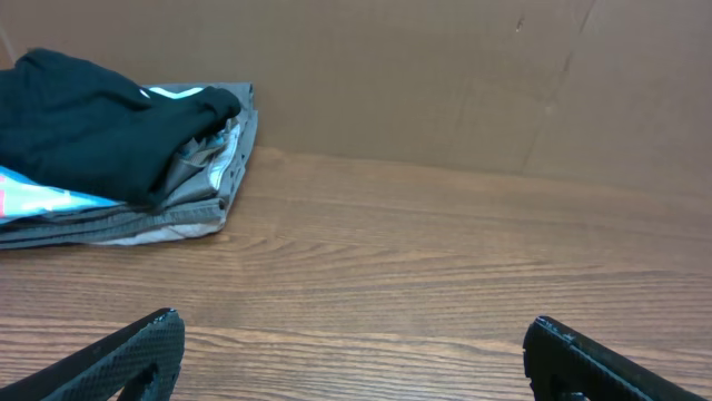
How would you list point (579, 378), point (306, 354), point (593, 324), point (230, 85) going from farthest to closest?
point (230, 85) → point (593, 324) → point (306, 354) → point (579, 378)

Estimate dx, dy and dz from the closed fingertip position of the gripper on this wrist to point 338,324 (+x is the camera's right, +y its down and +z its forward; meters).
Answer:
(-0.015, 0.070, 0.210)

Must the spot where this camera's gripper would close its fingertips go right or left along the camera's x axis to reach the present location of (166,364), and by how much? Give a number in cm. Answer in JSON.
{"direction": "left", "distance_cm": 4.6}

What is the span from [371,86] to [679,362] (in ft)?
1.58

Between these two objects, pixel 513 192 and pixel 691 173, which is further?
pixel 691 173

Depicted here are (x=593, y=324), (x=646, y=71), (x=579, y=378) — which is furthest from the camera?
(x=646, y=71)

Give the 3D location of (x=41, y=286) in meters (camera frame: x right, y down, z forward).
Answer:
(-0.259, 0.070, 0.293)

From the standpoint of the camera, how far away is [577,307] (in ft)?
1.21

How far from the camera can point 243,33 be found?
51.2cm

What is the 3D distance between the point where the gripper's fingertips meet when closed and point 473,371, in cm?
23.3

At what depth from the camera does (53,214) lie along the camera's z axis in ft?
0.99

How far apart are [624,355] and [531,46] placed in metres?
0.43

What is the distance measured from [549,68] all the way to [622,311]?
1.219ft

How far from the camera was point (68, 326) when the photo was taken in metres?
0.27

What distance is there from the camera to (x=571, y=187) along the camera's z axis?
64.5 centimetres

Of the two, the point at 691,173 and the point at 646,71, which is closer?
the point at 646,71

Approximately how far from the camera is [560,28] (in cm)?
52.9

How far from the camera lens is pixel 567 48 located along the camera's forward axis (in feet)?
1.79

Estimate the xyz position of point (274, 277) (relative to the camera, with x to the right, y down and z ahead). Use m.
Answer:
(-0.079, 0.072, 0.343)

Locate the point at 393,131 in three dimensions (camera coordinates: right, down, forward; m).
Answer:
(0.060, -0.116, 0.602)

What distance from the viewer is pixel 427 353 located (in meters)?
0.29

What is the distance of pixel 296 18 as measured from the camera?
50.4 cm

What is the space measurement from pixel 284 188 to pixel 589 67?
1.660ft

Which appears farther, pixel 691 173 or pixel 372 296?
pixel 691 173

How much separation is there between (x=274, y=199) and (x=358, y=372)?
0.842 ft

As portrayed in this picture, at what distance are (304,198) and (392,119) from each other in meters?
0.21

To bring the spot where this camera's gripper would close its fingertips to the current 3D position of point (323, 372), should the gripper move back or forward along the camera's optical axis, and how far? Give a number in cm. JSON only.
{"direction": "forward", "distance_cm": 17.0}
